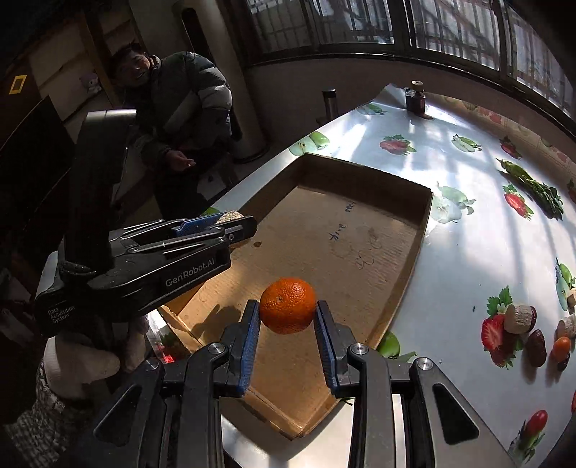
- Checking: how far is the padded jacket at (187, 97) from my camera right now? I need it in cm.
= 72.1
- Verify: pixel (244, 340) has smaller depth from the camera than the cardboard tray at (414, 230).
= yes
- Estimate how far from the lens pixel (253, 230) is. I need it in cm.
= 19.9
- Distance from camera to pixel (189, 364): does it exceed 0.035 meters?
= yes
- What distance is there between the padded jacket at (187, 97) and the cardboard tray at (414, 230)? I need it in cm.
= 98.0
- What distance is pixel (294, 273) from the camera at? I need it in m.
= 0.238
